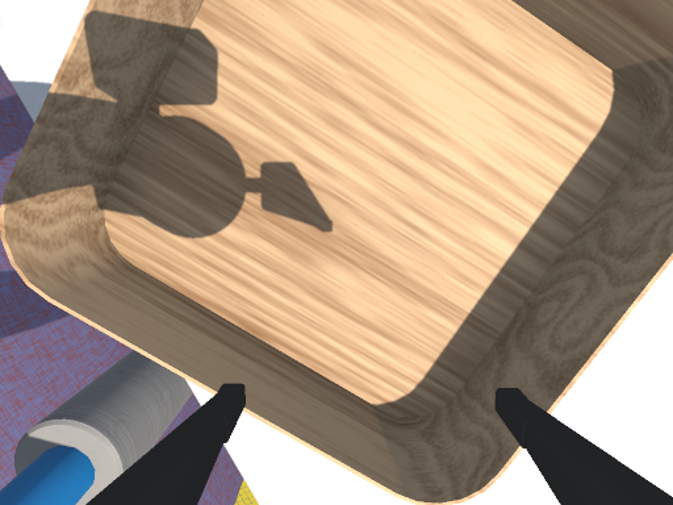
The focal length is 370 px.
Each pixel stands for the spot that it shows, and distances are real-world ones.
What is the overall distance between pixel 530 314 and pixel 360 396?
0.146 metres

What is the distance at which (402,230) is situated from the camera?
0.283m

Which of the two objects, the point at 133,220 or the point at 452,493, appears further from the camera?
the point at 133,220

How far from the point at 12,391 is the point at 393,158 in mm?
558

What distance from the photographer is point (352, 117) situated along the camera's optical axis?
270mm

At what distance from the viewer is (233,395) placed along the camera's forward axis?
0.112 metres

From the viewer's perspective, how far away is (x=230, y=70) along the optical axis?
0.872 feet

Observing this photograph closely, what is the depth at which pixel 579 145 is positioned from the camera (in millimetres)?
270

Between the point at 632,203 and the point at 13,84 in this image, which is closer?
the point at 632,203

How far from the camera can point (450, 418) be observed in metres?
0.289

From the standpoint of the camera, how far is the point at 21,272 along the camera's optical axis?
20.5cm

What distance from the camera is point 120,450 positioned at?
30.7 centimetres

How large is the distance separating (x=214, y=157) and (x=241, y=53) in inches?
2.94

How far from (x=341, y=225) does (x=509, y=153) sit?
0.133 m

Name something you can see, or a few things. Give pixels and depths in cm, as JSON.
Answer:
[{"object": "bin", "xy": [358, 209], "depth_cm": 28.1}]

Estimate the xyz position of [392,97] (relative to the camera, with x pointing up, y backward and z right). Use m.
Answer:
(0.110, -0.267, 0.040)

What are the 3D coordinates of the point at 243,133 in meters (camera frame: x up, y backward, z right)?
(0.087, -0.273, -0.068)
